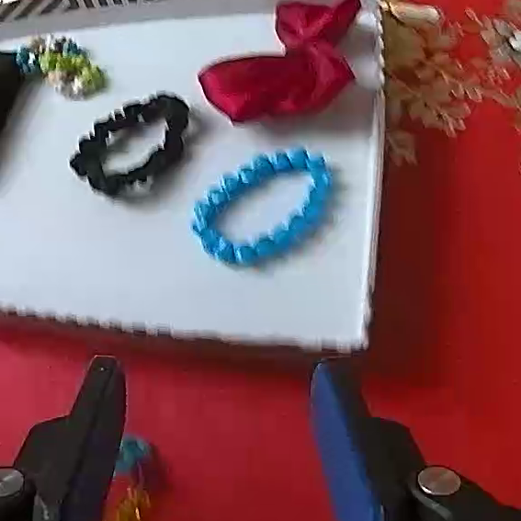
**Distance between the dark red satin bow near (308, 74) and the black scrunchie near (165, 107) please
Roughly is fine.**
3 in

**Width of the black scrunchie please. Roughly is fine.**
3 in

